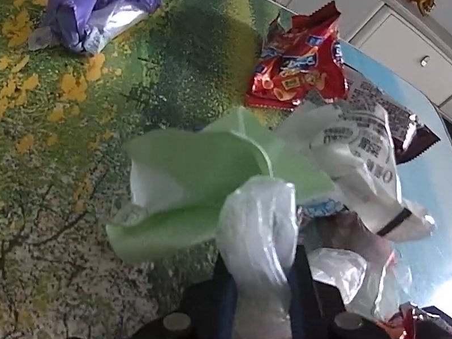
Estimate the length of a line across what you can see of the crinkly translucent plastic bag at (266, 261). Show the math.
Real span ~ 2.2 cm
Edge pixels: (222, 259), (293, 263)
Span in pixels = sqrt((293 - 222)**2 + (263 - 259)**2) = 71 px
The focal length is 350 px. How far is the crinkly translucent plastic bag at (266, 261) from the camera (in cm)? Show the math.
Distance = focal length * real span / span in pixels = 350 * 2.2 / 71 = 10.8 cm
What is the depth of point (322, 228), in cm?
18.4
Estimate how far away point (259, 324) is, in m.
0.109
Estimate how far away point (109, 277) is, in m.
0.120
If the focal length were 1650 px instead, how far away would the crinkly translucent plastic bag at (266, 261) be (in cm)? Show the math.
Distance = focal length * real span / span in pixels = 1650 * 2.2 / 71 = 51.1 cm
